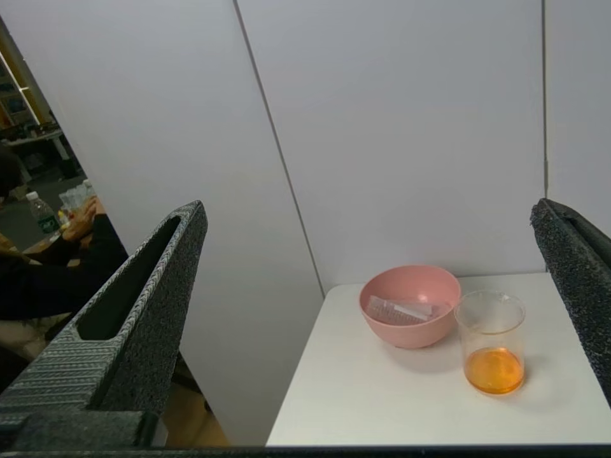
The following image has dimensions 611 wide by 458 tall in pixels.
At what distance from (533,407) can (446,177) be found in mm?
339

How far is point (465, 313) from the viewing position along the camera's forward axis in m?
0.496

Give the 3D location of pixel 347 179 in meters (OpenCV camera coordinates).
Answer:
(0.071, -0.083, 0.680)

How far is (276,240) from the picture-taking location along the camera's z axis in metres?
0.783

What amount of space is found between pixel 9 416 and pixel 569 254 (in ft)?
0.378

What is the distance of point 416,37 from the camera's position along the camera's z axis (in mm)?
546

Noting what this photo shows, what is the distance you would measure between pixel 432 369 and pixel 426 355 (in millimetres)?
28

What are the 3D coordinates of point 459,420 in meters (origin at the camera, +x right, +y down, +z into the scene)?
(0.184, 0.228, 0.475)

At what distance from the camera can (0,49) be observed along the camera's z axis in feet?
11.324

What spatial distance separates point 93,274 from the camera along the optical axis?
3.702ft

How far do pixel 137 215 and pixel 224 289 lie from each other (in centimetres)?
23.1

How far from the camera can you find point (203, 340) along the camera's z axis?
998 millimetres

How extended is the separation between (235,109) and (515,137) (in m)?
0.434

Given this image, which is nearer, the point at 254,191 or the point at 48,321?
the point at 254,191

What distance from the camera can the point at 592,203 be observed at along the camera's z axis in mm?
580

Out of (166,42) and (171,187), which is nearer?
(166,42)

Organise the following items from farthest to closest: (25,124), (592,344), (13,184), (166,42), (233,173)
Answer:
(25,124) > (13,184) > (233,173) > (166,42) > (592,344)

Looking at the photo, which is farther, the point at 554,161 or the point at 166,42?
the point at 166,42

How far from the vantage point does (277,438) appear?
21.07 inches

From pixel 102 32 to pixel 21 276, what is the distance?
66.3 cm

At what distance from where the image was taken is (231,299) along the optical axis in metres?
0.899

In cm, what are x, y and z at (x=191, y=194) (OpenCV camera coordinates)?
(-21.1, -6.4, 78.5)

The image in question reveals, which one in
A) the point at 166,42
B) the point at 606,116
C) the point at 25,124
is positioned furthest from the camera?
the point at 25,124
